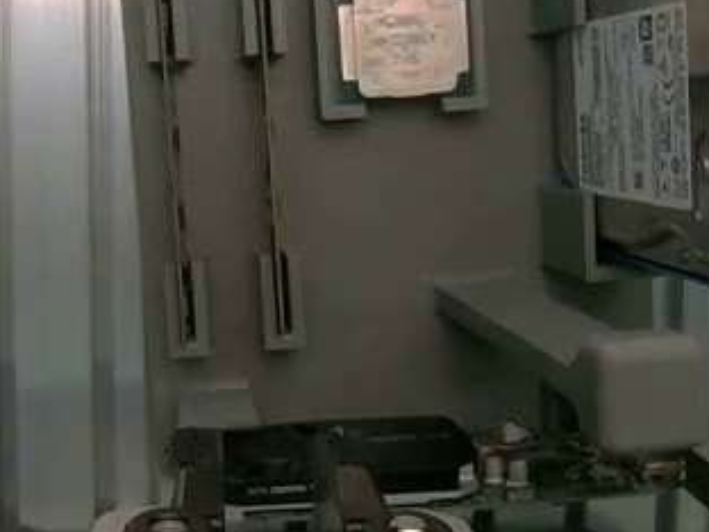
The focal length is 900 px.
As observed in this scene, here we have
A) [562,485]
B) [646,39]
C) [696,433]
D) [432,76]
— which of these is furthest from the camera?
[432,76]

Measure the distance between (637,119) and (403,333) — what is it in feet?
0.402

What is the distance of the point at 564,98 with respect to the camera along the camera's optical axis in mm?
356

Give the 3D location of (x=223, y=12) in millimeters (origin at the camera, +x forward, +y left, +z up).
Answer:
(336, 50, 98)

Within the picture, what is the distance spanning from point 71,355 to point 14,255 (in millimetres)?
46

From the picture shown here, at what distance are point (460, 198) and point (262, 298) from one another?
8.9 cm

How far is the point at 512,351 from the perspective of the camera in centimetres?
30.2

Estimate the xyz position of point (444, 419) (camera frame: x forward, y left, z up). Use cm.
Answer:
(34.4, -3.2, -5.6)

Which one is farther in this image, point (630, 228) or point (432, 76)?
point (432, 76)

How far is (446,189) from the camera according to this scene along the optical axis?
365mm

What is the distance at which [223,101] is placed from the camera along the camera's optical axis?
13.42 inches

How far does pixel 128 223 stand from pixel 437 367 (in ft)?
0.449

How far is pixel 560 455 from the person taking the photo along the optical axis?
1.085ft

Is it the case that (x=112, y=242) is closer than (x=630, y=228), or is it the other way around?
(x=630, y=228)

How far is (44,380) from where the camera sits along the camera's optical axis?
352 mm

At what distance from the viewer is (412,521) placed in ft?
0.380

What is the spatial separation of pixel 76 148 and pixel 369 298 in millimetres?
131

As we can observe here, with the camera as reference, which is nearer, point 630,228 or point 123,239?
point 630,228

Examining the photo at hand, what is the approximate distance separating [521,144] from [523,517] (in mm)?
158

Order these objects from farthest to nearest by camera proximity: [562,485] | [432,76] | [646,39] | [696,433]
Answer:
[432,76]
[562,485]
[646,39]
[696,433]

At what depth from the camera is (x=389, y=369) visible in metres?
0.371

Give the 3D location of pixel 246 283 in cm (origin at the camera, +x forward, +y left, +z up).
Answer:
(35.3, 4.3, -0.7)

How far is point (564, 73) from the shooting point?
0.354 meters
